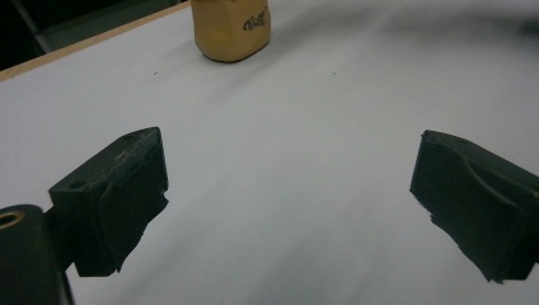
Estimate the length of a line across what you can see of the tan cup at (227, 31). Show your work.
Physical span ≈ 7.8 cm
Edges: (195, 31), (270, 31)
Apparent span = 270 - 195 = 75 px
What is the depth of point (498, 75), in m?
0.231
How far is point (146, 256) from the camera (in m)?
0.143
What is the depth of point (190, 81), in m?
0.268
